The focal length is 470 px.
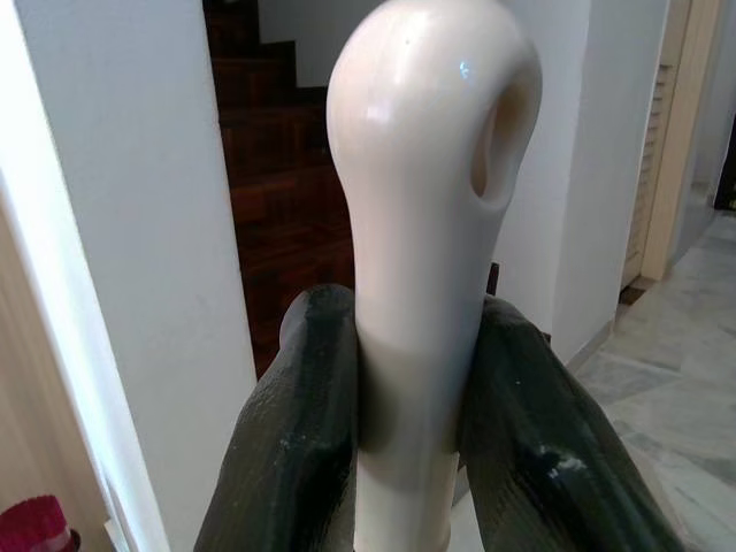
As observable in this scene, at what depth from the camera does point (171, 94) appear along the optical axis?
1.346ft

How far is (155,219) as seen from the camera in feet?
1.41

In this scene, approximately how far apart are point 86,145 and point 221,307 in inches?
7.95

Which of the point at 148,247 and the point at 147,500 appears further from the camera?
the point at 147,500

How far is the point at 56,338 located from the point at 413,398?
2.696ft

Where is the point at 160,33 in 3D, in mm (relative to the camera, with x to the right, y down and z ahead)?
(-178, -198, 391)

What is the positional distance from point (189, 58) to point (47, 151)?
13.9 centimetres

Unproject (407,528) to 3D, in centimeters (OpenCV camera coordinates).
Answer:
(0.7, 5.0, 9.1)

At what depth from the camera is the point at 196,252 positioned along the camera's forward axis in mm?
467

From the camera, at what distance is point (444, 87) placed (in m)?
0.06

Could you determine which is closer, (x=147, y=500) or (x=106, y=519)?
(x=147, y=500)

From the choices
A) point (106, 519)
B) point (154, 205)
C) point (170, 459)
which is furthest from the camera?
point (106, 519)

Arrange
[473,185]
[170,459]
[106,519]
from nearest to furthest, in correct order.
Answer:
[473,185]
[170,459]
[106,519]

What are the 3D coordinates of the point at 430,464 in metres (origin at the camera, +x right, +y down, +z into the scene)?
(0.010, 0.034, 0.082)

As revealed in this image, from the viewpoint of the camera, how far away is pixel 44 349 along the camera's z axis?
80.7 centimetres

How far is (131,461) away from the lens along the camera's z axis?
539 mm

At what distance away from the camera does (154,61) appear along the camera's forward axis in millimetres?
393

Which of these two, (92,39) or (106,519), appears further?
(106,519)

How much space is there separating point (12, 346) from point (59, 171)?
0.57 meters

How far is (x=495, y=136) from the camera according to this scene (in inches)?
2.45

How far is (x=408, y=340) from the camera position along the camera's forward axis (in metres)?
0.07

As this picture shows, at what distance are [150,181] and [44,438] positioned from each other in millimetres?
700

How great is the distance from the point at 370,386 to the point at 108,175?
398 mm
